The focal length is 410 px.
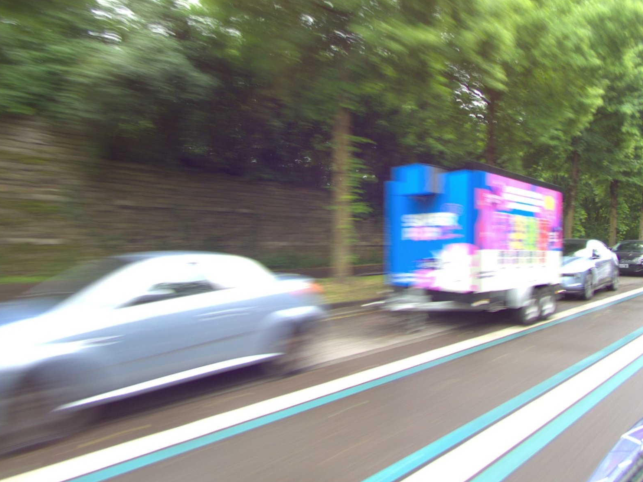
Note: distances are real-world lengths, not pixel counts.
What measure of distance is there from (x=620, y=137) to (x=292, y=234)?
57.9 feet

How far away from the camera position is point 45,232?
33.6 feet

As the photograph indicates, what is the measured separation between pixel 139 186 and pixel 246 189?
12.1 feet

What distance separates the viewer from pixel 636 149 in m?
23.2

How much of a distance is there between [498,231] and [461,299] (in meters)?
1.30

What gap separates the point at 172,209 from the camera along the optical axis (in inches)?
491

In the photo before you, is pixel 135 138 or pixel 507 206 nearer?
pixel 507 206

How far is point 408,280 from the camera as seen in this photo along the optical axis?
749 cm

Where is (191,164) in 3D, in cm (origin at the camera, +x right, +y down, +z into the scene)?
(-486, -276, 1495)

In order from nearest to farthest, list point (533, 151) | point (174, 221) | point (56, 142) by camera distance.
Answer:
point (56, 142) → point (174, 221) → point (533, 151)

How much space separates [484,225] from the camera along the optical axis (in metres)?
6.59

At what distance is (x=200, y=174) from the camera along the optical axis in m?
13.2

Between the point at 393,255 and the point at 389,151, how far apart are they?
1115 cm

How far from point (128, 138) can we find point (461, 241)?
38.7ft

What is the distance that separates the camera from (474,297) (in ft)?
21.5

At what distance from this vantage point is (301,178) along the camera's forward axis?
17.0m

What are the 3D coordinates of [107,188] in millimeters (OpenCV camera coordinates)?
(-6087, -1436, 11338)

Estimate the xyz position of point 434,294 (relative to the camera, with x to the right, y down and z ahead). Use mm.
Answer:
(1948, 890, 7051)

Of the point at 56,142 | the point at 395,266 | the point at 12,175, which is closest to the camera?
the point at 395,266

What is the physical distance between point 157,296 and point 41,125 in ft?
28.1

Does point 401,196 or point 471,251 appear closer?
point 471,251

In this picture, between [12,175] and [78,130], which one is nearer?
[12,175]

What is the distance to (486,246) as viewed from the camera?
663cm
